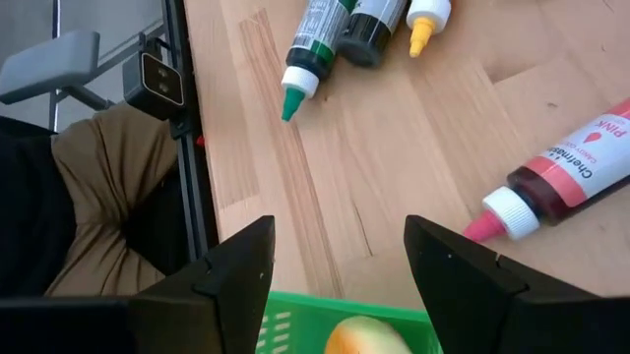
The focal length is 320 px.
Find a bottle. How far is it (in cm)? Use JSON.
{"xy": [581, 170], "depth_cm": 14.9}
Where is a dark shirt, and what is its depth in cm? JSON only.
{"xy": [37, 226], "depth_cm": 50.5}
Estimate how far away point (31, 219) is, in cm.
49.8
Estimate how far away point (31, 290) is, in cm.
49.4
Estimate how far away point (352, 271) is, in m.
0.214
